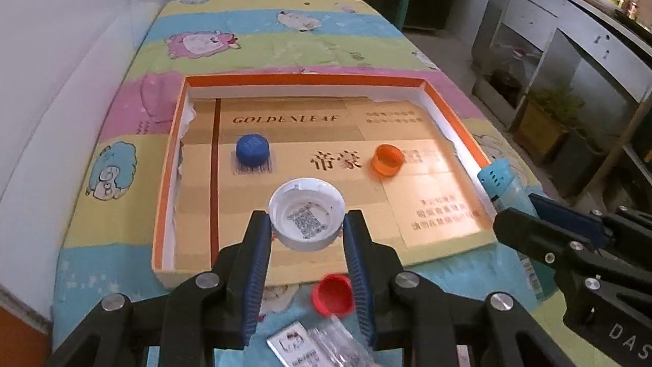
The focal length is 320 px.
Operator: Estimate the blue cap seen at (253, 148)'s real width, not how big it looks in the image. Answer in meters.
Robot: 0.029 m
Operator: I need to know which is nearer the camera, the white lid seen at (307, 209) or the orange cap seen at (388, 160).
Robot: the white lid
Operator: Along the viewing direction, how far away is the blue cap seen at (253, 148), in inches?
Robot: 10.7 in
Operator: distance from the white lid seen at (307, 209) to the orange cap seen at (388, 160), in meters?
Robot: 0.184 m
